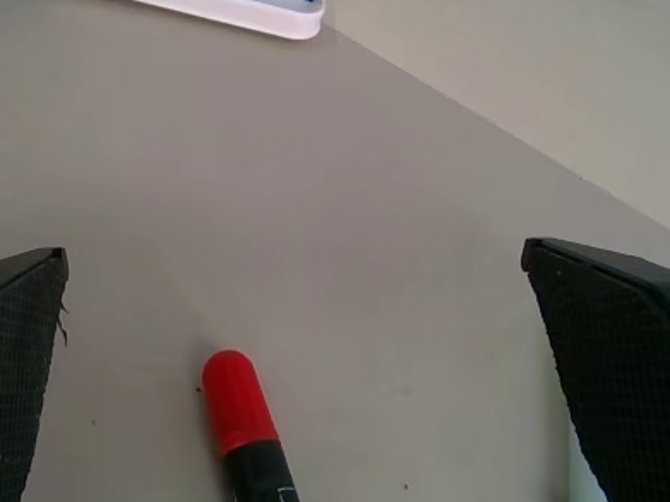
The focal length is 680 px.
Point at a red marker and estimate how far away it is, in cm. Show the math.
Pixel: (263, 480)
Edges: (233, 499), (292, 480)
Span in pixels = √((292 − 233)² + (499 − 480)²) = 62 px
Actual span ≈ 1.7 cm
Distance from the camera = focal length × actual span ÷ span in pixels = 680 × 1.7 ÷ 62 = 18.6 cm
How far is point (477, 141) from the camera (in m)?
0.36
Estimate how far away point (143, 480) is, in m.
0.19
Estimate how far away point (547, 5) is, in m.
0.52
